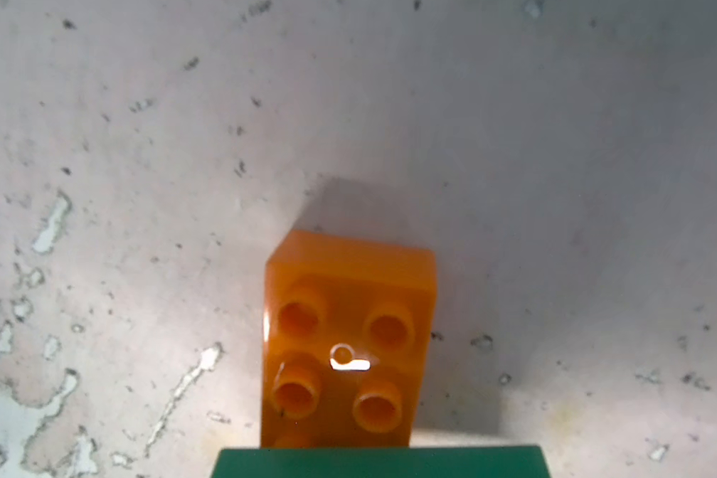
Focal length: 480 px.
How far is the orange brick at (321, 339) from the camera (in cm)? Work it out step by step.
Real size ≈ 2.9 cm
Endpoints: (264, 337), (427, 343)
Size in the image = √((427 − 264)² + (343 − 337)²) = 163 px
Depth = focal length × real size / size in the image = 480 × 2.9 / 163 = 8.5 cm
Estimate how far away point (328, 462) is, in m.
0.085
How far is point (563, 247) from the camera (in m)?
0.103
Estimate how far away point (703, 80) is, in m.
0.090
